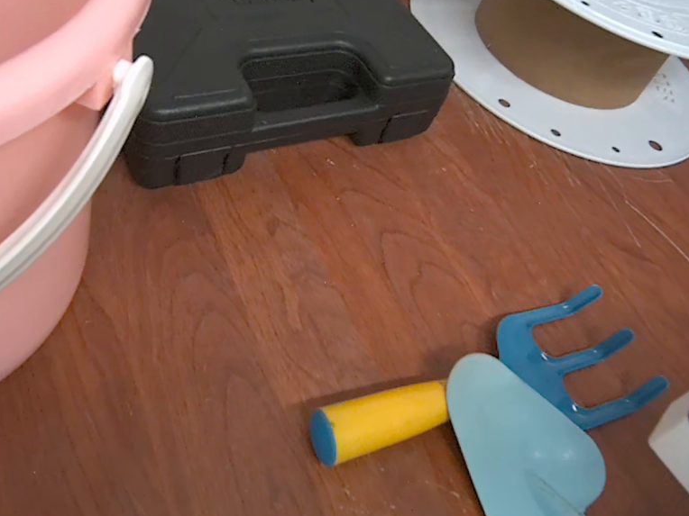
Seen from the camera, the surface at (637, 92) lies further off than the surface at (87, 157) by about 15.0 inches.
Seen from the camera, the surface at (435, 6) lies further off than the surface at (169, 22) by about 7.9 inches.
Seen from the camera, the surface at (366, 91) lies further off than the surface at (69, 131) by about 9.2 inches.
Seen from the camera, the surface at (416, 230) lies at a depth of 15.8 inches.
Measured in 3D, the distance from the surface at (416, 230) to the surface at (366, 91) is 3.7 inches.
